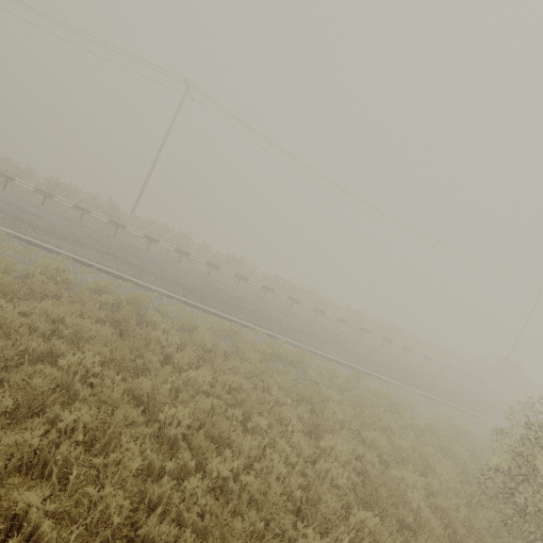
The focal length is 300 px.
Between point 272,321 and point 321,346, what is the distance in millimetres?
2679

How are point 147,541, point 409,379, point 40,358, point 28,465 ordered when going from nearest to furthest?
point 147,541 < point 28,465 < point 40,358 < point 409,379

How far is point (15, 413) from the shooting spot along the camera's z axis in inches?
172

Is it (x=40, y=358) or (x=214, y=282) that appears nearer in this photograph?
(x=40, y=358)

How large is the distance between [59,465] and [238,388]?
4206 millimetres

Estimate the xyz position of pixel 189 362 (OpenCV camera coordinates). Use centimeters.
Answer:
(-206, 231, 756)

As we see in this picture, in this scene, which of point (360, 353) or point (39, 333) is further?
point (360, 353)

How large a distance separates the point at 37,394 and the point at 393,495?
6.56m

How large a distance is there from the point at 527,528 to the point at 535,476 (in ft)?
4.01

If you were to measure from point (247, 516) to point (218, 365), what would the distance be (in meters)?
3.76

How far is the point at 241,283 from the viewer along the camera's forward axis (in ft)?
72.8

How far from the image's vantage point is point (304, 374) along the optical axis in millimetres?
10522

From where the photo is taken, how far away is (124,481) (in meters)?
3.79

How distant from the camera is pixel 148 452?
444 cm

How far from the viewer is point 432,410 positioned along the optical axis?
12604 mm

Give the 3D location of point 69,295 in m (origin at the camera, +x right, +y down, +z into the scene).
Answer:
(-5.62, 0.70, 8.58)

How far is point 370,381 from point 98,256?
12.7 meters

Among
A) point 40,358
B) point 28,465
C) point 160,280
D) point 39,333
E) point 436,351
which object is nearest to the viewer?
point 28,465

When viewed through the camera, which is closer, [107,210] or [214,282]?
[214,282]

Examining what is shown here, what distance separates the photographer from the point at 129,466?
3.79 meters

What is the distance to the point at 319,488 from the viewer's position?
4847mm

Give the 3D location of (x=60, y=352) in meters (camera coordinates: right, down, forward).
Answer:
(-4.05, 1.57, 5.89)
